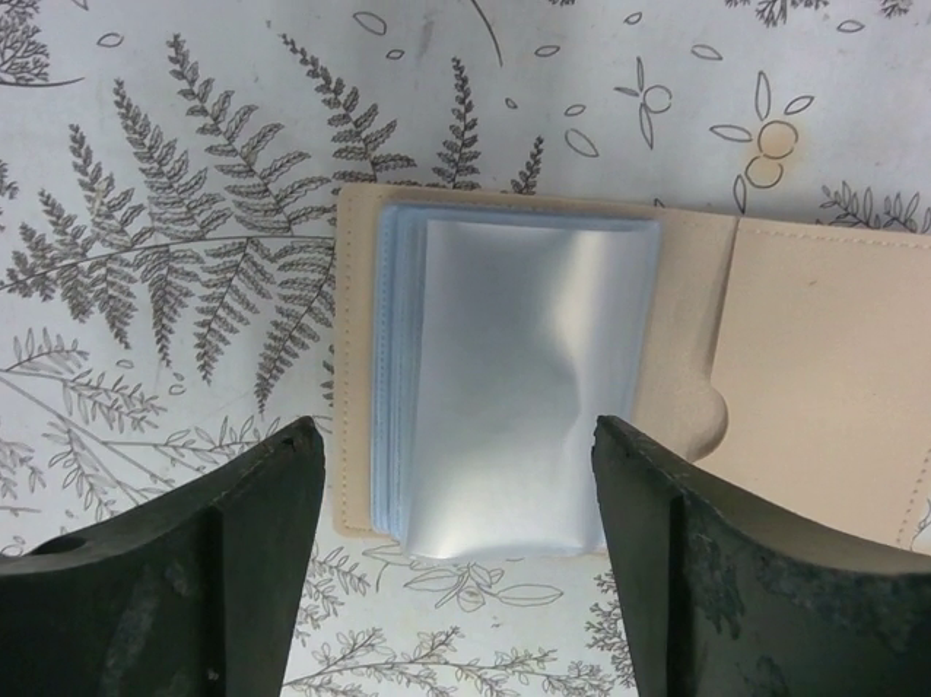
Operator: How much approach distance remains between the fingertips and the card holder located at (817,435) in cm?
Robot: 1.2 centimeters.
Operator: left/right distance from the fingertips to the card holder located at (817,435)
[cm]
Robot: About 10.0 centimeters to the right.
